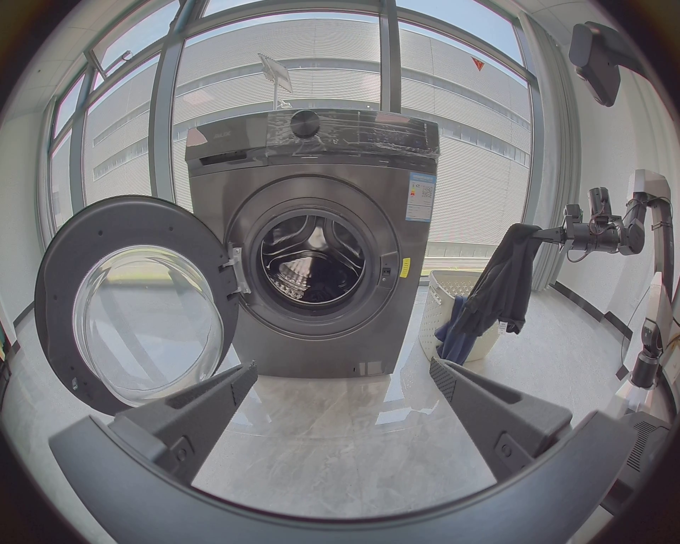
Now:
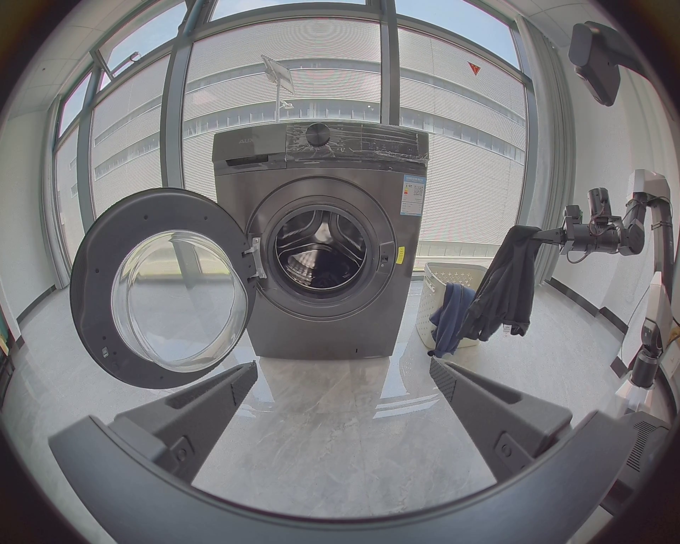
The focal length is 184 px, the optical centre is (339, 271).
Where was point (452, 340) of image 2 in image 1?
[460, 357]
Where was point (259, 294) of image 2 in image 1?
[244, 310]
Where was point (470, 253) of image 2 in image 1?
[471, 253]
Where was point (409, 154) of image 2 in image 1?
[416, 147]
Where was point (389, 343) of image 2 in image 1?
[390, 359]
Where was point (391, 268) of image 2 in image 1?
[394, 282]
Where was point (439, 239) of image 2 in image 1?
[439, 240]
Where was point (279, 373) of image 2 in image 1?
[270, 393]
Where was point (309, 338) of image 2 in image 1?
[301, 356]
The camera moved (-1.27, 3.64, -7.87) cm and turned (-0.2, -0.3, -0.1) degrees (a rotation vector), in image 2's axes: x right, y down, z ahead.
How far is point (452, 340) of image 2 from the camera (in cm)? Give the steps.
In image 1: (460, 357)
Lens distortion: too large to triangulate
Estimated depth ≈ 62.7 cm
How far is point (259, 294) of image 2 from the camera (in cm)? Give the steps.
In image 1: (244, 310)
Lens distortion: too large to triangulate
Estimated depth ≈ 57.8 cm
